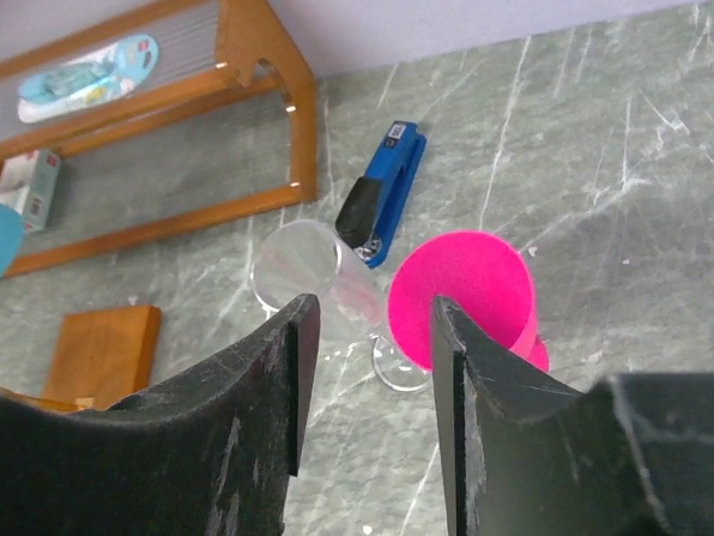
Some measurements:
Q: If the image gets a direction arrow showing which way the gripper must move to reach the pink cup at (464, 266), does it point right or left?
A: right
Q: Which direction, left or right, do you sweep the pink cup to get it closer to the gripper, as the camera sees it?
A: left
